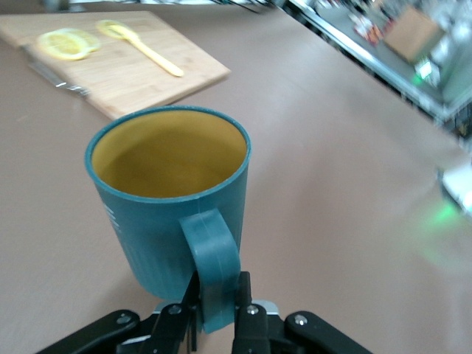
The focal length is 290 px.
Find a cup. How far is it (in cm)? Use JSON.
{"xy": [166, 166], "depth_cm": 18.1}
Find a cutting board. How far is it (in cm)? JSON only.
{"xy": [125, 82], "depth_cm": 43.1}
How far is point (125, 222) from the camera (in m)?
0.127
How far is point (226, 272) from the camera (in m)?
0.125
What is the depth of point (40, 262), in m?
0.242
